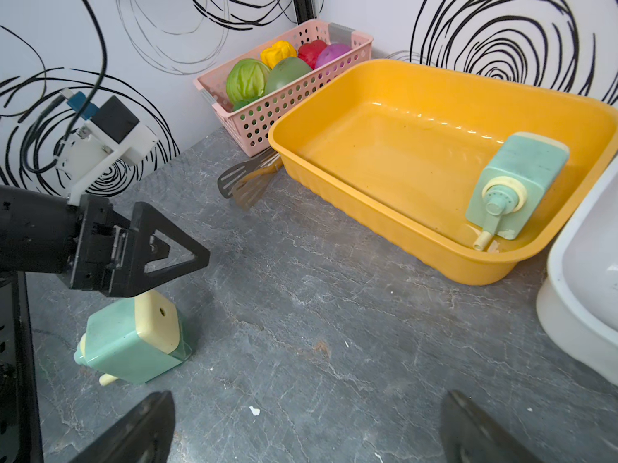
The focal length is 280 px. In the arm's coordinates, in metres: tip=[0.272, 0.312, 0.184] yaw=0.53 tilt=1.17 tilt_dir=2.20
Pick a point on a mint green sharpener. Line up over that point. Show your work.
Mint green sharpener: pixel (133, 345)
Going straight down, the gripper lands at: (355, 457)
Gap right in the picture ≈ -0.182 m
Gap up in the picture ≈ 0.073 m
Picture right, in the arm's axes = (cos(yaw), sin(yaw)) = (cos(0.53), sin(0.53)) = (0.863, 0.506)
Picture up, in the arm's axes = (-sin(yaw), cos(yaw)) = (-0.506, 0.863)
Move = gap right · picture right + gap up · picture up = -0.182 · (0.863, 0.506) + 0.073 · (-0.506, 0.863) = (-0.194, -0.029) m
Target = tip + move = (0.272, 0.312) + (-0.194, -0.029) = (0.078, 0.283) m
Length of the move = √((-0.194)² + (-0.029)²) = 0.196 m
Lined up before moving (within 0.02 m)? 0.196 ≥ 0.02, so no
